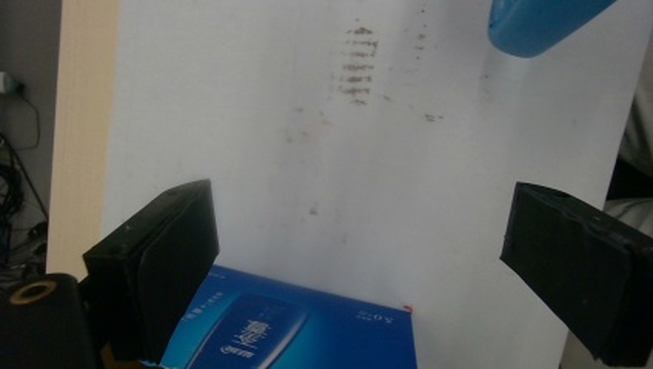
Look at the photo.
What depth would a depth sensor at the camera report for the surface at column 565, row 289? About 74 mm.
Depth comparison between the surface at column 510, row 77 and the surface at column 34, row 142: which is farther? The surface at column 34, row 142.
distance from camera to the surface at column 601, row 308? About 64 mm.
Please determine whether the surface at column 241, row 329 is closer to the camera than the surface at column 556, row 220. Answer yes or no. No.
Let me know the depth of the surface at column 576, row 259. About 70 mm.
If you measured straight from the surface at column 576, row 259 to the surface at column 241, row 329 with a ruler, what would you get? About 235 mm.
